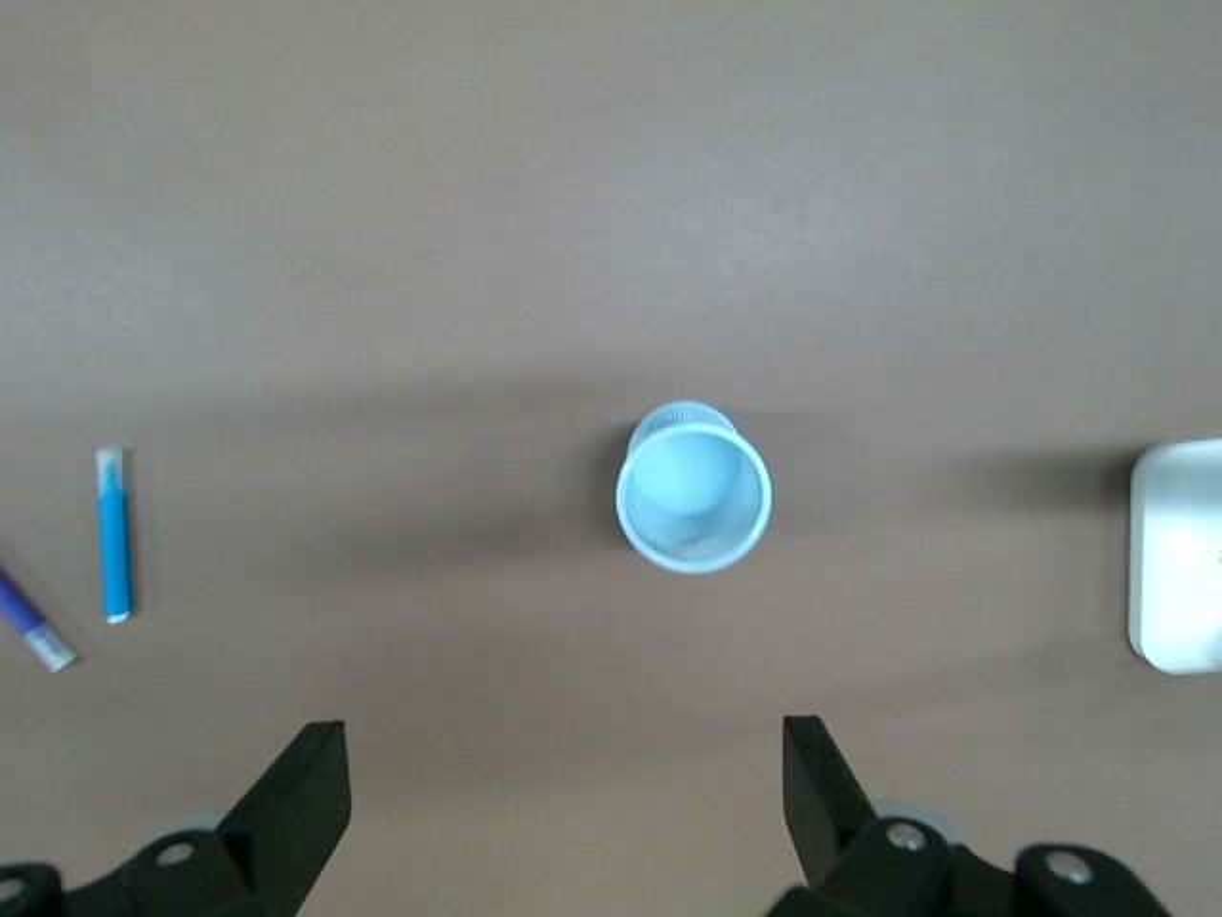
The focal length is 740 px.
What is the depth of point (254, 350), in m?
0.514
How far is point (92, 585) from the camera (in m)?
0.557
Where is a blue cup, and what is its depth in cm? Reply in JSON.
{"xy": [692, 497], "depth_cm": 51.3}
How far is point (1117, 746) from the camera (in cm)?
55.3
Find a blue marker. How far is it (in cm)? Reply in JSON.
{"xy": [111, 537], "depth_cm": 53.5}
